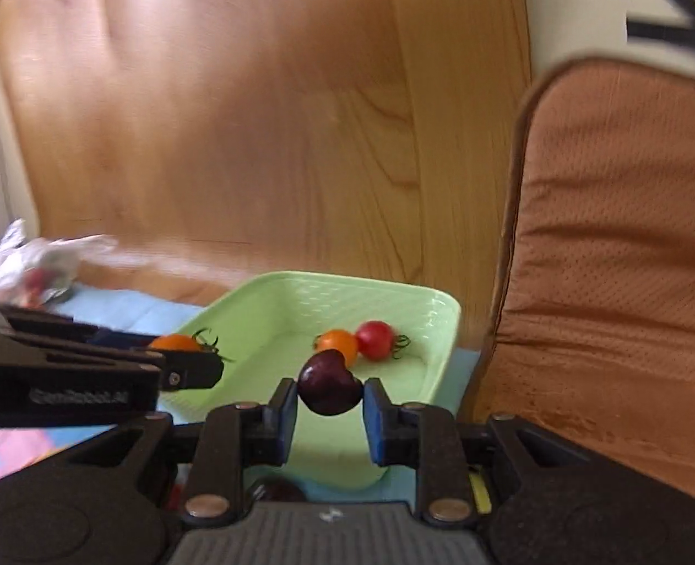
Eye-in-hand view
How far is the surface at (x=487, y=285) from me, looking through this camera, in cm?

Roughly 32.1cm from the viewpoint.

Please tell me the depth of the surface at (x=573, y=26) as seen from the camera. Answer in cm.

20.7cm or so.

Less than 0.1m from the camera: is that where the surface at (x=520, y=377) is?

no

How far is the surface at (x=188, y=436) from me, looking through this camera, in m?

The surface at (x=188, y=436) sits about 0.082m away.

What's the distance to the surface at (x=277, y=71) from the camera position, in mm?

The camera is 291mm from the surface at (x=277, y=71).

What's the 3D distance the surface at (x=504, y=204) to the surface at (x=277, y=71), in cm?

Close to 20.2cm.

